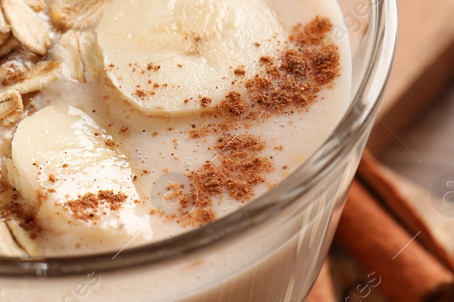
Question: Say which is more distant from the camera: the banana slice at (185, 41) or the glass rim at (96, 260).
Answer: The banana slice

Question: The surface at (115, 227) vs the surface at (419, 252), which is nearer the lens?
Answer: The surface at (115, 227)

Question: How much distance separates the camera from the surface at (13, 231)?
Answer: 25.5 centimeters

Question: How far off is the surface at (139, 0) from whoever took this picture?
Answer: 28.0 centimeters

